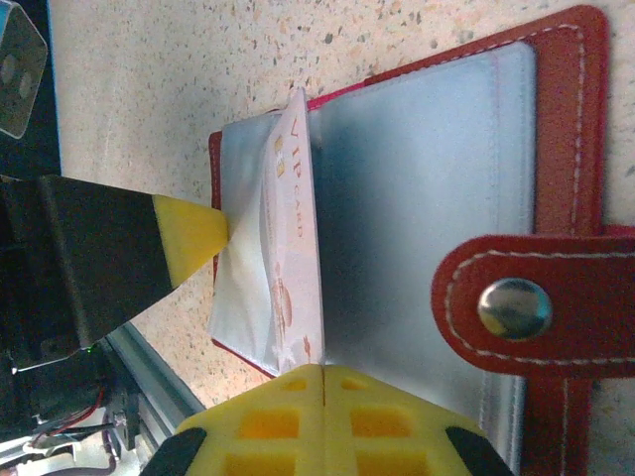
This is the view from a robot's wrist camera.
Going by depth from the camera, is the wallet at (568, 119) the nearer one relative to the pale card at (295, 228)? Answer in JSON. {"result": true}
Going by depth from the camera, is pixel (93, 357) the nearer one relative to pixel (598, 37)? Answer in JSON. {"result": false}
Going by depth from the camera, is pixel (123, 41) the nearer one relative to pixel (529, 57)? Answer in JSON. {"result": false}
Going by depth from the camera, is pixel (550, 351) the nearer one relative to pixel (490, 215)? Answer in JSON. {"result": true}
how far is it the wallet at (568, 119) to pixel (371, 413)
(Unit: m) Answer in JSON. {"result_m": 0.068}
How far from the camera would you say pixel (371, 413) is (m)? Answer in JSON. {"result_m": 0.071}
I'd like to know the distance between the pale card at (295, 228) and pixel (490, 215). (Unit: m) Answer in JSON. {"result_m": 0.047}
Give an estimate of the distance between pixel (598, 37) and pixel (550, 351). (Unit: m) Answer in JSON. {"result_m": 0.058}
